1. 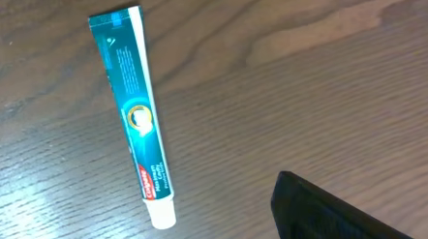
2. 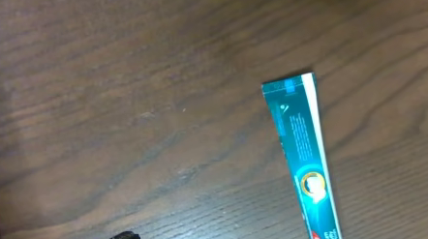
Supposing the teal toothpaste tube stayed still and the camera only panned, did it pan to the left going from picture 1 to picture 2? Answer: yes
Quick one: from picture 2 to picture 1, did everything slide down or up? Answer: up
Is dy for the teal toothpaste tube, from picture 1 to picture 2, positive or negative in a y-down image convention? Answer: positive
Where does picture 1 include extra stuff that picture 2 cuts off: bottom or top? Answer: bottom
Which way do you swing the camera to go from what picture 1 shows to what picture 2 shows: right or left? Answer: left
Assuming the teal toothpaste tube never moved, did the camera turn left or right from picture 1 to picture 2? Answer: left
